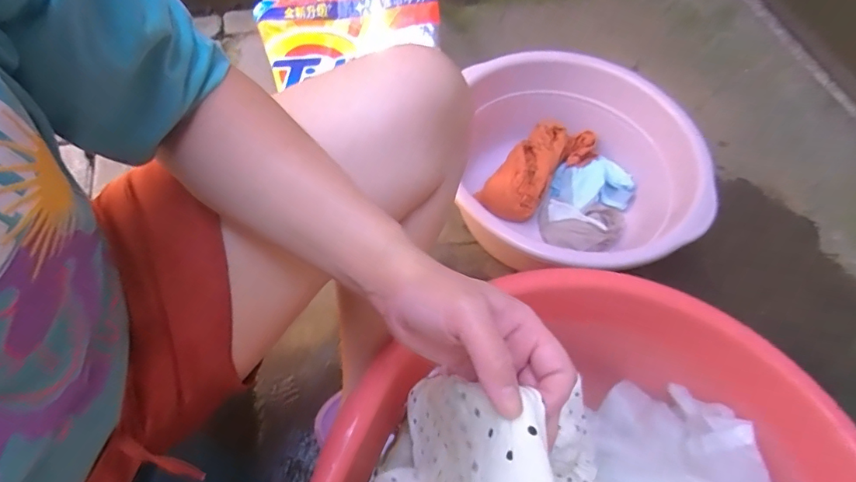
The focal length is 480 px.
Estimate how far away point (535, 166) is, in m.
0.844
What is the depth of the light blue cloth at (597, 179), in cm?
87.5
